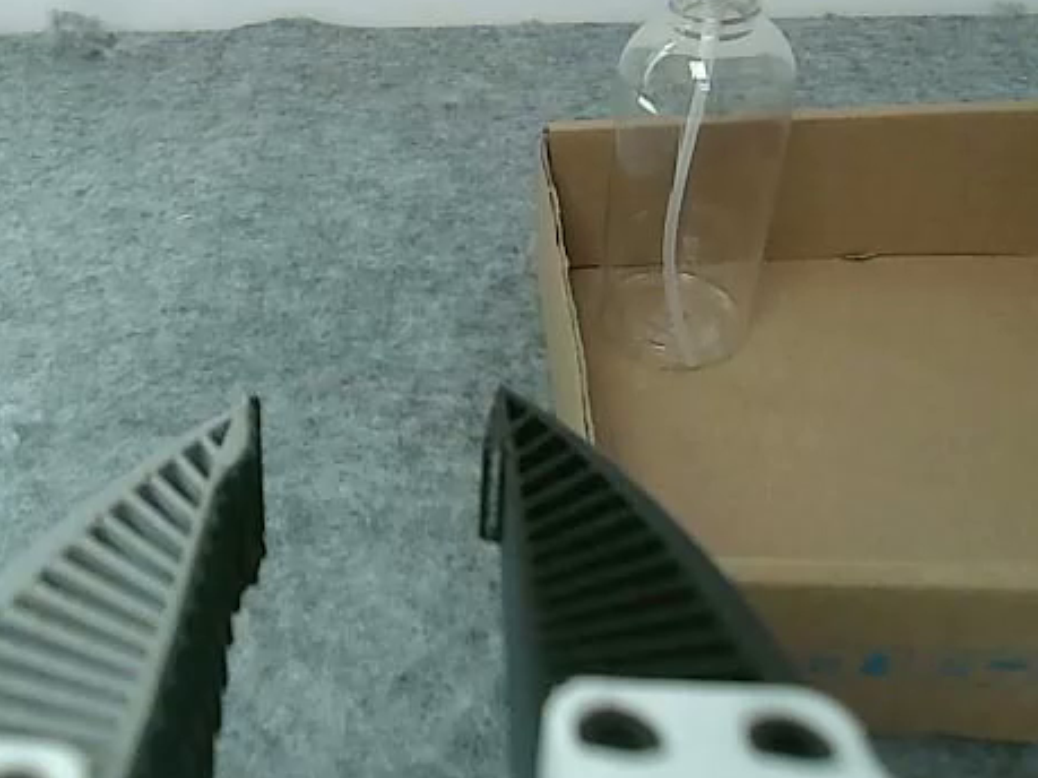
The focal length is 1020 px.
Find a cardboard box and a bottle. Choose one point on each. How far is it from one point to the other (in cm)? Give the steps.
Cardboard box: pixel (885, 467), depth ~ 29.0 cm
Bottle: pixel (704, 75), depth ~ 27.5 cm
Difference across the image ~ 12.2 cm
Depth difference = 29.0 - 27.5 = 1.5 cm
Straight-line distance = sqrt(difference across the image**2 + depth difference**2) = sqrt(12.2**2 + 1.5**2) = 12.3 cm
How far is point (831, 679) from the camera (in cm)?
21.2
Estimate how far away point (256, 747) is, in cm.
22.7
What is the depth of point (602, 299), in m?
0.345
